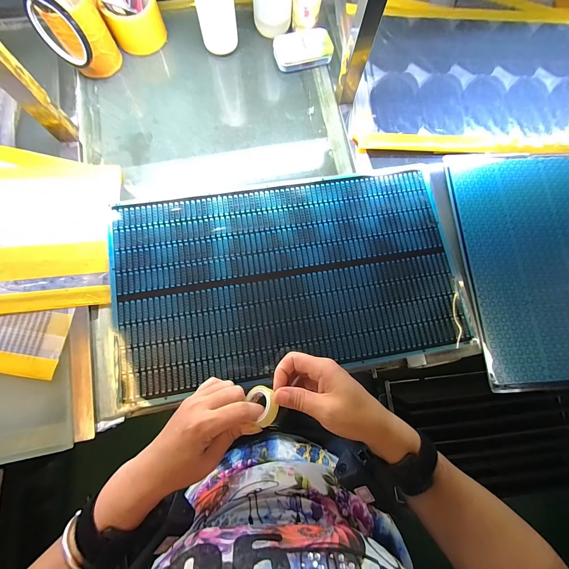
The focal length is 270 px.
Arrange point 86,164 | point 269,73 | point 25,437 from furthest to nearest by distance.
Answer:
point 269,73 → point 86,164 → point 25,437

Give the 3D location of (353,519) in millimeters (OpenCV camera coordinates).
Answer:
(79, 269, 304)

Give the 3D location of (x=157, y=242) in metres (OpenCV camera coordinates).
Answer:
(-0.207, -0.068, 0.432)

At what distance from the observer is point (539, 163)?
48.9 cm

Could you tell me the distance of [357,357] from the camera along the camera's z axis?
415mm

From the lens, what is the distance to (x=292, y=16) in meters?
0.504

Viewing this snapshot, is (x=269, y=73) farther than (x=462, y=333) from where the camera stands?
Yes

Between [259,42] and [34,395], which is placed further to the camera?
[259,42]

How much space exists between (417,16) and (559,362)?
0.702m

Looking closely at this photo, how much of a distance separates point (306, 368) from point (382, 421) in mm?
88

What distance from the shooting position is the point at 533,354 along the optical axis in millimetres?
428

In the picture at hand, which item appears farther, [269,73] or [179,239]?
[269,73]

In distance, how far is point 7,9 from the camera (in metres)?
0.508

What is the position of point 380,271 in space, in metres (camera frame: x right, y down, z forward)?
(0.162, -0.022, 0.445)

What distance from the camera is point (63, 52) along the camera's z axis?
44.8cm

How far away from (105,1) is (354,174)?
52.7 cm

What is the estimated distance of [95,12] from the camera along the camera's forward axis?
42.7cm

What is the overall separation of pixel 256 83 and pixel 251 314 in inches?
17.31

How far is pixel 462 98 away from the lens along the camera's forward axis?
0.508 metres

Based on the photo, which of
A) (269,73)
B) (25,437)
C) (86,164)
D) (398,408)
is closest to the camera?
(25,437)

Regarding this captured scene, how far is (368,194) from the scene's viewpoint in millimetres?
468

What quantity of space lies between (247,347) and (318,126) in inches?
16.49

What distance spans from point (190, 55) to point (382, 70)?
37.0cm
